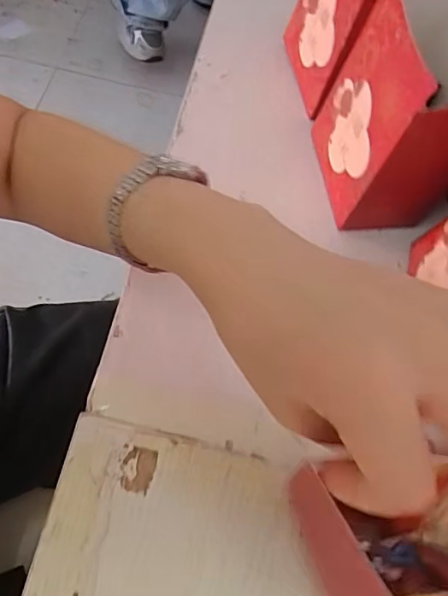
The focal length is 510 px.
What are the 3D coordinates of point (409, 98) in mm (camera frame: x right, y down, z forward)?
(102, -113, 294)

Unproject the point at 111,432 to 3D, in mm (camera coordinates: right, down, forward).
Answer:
(-72, 84, 315)

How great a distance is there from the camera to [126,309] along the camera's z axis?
1.147ft

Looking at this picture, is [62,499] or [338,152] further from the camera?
[338,152]

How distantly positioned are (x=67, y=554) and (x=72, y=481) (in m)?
0.038

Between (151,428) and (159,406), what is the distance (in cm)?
1.5

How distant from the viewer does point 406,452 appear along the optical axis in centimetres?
16.1

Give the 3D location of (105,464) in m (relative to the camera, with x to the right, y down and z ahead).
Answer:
(-0.074, 0.101, 0.306)

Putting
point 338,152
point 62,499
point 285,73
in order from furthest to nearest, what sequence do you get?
point 285,73, point 338,152, point 62,499

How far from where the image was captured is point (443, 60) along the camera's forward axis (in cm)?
35.3

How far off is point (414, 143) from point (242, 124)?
185 mm

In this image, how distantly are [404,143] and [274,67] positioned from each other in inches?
8.09

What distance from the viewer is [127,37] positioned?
131.2cm

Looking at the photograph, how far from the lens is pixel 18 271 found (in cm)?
119.4

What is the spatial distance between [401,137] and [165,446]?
0.765 ft

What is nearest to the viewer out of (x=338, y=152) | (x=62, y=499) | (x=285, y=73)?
(x=62, y=499)

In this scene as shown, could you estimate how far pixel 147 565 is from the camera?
0.290 m

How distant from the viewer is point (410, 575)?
0.221m

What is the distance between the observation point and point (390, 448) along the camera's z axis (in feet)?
0.530

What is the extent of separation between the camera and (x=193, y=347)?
35.2 cm

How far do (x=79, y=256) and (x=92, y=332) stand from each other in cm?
65.0
